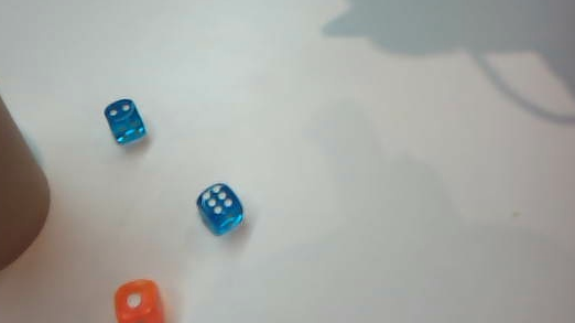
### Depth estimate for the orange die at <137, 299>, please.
14.2 cm

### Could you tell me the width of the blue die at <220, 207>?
1.3 cm

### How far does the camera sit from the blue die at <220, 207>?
15.6 cm

